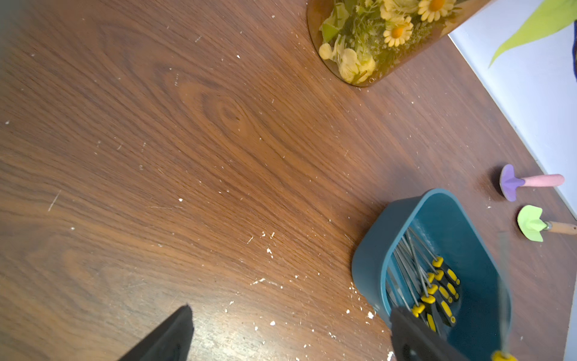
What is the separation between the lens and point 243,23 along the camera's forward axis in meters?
0.238

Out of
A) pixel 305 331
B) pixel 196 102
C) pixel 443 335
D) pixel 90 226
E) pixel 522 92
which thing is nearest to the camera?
pixel 90 226

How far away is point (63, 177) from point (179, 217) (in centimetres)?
9.3

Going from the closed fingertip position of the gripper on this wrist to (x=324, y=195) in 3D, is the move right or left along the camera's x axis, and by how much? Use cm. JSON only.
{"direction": "right", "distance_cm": 4.6}

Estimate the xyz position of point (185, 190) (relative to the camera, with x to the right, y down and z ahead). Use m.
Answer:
(-0.104, -0.004, 0.204)

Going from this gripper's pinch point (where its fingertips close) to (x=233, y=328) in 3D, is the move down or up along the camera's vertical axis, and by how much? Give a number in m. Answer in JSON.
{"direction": "down", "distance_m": 0.081}

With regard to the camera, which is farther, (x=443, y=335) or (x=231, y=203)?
(x=443, y=335)

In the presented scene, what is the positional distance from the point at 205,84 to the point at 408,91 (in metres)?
0.322

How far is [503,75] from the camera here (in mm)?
417

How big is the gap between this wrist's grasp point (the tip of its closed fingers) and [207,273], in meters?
0.141

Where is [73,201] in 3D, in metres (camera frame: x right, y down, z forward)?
(-0.182, 0.005, 0.171)

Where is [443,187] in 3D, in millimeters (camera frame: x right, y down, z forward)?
(274, -13, 359)

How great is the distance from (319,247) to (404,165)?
19.4 centimetres

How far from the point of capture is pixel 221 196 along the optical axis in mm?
217

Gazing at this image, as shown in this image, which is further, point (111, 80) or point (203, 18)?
point (203, 18)

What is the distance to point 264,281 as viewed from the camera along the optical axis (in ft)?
0.751

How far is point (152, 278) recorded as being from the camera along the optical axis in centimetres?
18.9

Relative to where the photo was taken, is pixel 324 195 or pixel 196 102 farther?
pixel 324 195

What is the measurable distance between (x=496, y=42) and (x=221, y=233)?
0.586 metres

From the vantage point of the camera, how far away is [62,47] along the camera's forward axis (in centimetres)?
17.5

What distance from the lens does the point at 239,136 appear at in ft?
0.750

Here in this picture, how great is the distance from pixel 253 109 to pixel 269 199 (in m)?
0.100

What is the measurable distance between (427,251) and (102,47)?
0.468 m

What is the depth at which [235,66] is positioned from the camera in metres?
0.232

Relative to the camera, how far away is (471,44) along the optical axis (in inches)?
15.82

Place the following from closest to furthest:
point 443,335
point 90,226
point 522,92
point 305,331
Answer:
1. point 90,226
2. point 305,331
3. point 443,335
4. point 522,92

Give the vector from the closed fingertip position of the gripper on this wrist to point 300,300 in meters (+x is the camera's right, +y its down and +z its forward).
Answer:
(0.014, 0.068, 0.148)
